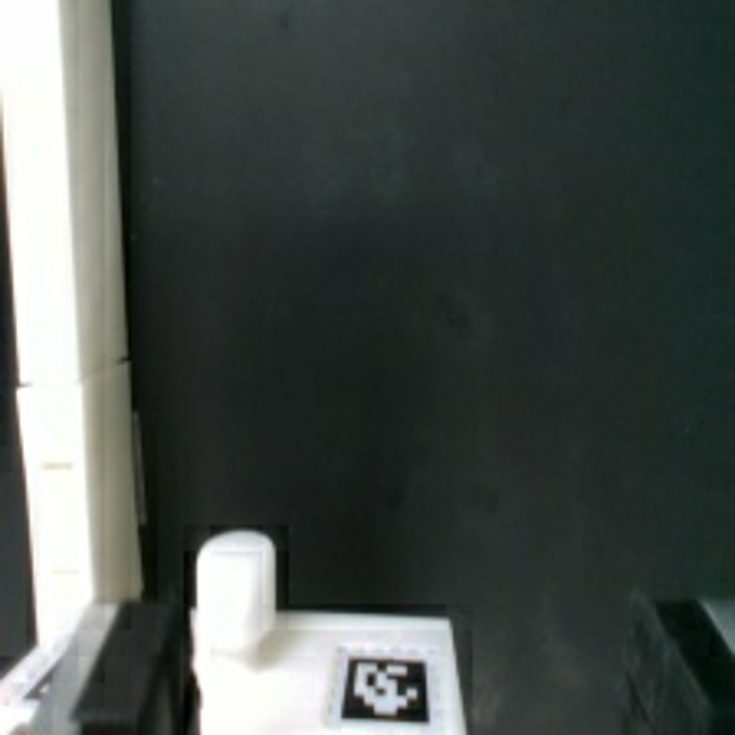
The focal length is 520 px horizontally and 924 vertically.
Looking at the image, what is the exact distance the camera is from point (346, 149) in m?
0.184

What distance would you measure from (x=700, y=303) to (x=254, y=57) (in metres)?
0.163

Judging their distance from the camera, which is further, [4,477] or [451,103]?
[4,477]

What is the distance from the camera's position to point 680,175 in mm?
178

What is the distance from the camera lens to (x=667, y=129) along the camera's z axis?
17.7 cm

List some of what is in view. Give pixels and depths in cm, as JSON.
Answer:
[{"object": "knob", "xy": [237, 592], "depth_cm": 13.6}]

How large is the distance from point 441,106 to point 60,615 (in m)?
0.164

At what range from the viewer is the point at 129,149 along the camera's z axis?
18.9cm

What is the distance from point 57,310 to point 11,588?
81mm

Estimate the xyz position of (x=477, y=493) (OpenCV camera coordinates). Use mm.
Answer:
(39, 28, 192)

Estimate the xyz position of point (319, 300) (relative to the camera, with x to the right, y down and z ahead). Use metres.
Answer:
(-0.019, -0.013, 0.189)

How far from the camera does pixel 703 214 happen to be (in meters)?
0.178

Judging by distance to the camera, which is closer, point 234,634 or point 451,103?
point 234,634

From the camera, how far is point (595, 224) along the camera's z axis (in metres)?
0.181

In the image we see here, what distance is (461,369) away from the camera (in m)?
0.188

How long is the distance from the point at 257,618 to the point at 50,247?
0.099 metres

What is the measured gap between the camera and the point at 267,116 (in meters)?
0.185

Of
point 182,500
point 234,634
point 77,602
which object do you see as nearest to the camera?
point 234,634
